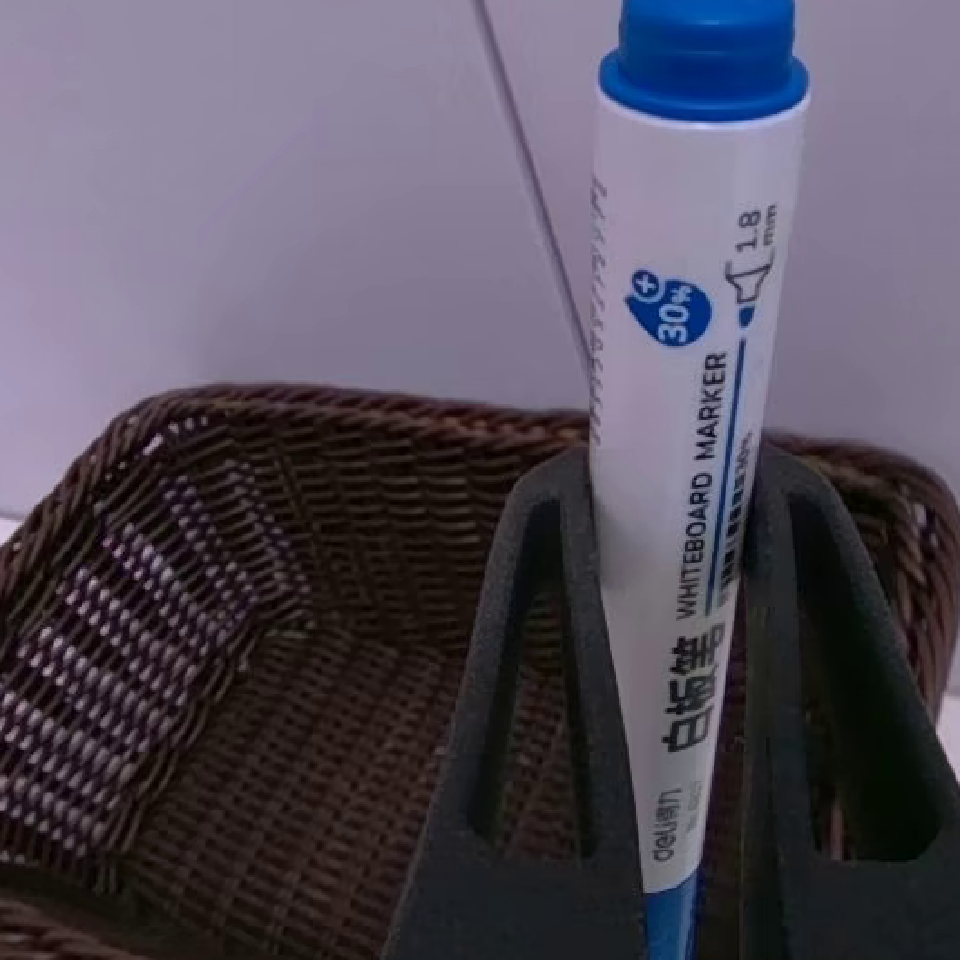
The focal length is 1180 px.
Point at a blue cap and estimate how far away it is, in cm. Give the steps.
Pixel: (701, 66)
Edges: (620, 40), (792, 40)
Size in the image = 792 - 620 = 172 px
Actual size: about 1.3 cm
Depth = focal length * actual size / size in the image = 1180 * 1.3 / 172 = 8.9 cm
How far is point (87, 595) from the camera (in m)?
0.411
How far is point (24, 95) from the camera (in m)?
0.355
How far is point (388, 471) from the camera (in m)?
0.399
